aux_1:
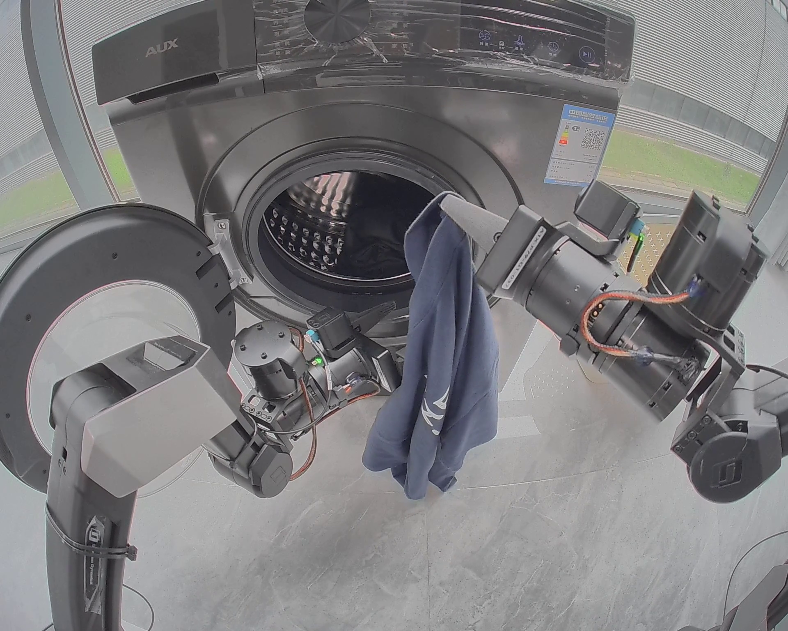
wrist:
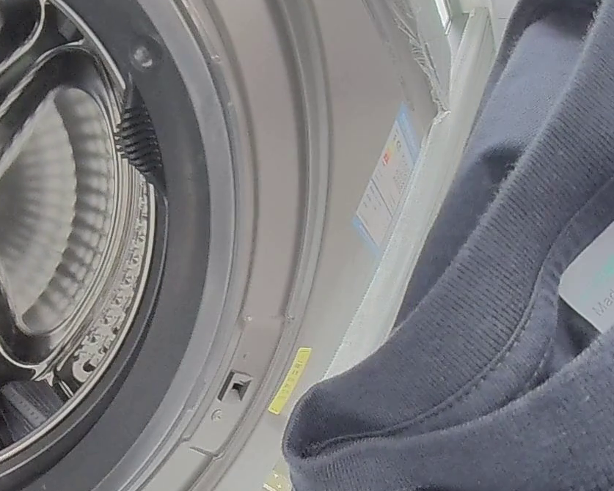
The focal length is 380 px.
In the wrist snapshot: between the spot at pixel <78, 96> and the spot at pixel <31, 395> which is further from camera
The spot at pixel <78, 96>.
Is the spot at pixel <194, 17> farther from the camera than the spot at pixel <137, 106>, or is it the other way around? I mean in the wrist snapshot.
The spot at pixel <137, 106>.
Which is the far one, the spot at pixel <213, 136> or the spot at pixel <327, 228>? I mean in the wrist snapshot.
The spot at pixel <327, 228>.
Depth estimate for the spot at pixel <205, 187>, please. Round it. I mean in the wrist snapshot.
17cm.
